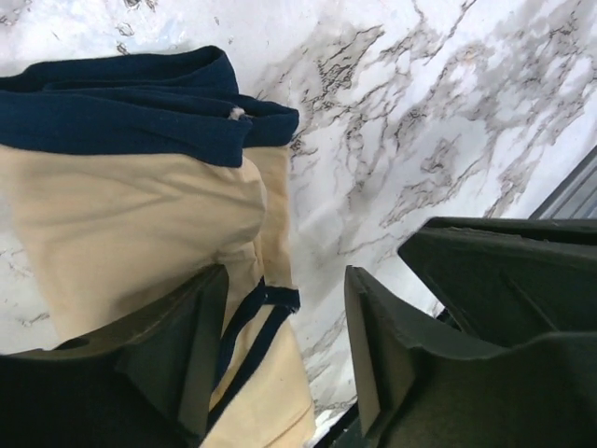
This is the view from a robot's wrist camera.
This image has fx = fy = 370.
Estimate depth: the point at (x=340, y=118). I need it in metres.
~0.170 m
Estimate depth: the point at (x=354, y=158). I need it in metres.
~0.183 m
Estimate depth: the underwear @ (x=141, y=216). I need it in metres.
~0.110 m
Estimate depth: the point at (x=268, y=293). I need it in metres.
~0.157 m
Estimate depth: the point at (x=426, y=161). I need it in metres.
~0.214 m
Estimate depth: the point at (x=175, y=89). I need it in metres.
~0.110 m
